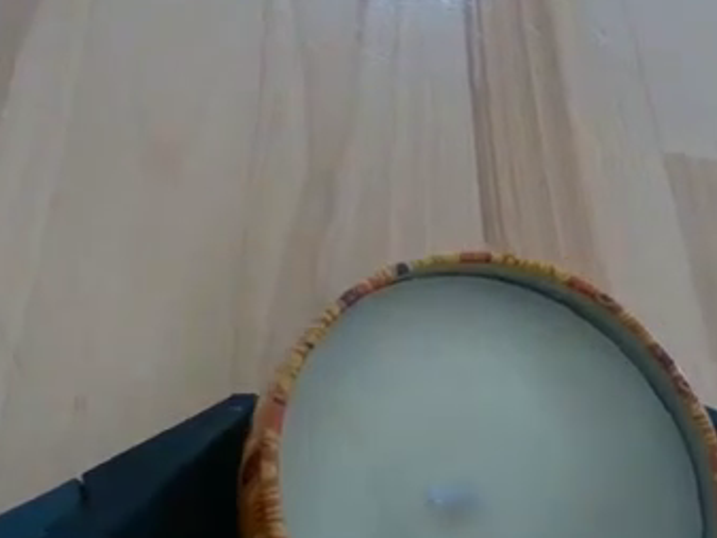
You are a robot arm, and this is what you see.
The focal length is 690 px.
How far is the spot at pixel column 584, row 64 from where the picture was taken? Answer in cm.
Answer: About 15.9 cm.
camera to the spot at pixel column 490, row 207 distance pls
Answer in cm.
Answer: About 13.5 cm.
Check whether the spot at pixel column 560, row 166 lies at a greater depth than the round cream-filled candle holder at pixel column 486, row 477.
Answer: Yes.
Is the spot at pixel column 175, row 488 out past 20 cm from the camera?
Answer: No.
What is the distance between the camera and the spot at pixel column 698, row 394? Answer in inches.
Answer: About 4.8 in.
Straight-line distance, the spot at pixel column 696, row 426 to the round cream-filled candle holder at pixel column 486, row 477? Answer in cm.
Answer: About 2.8 cm.
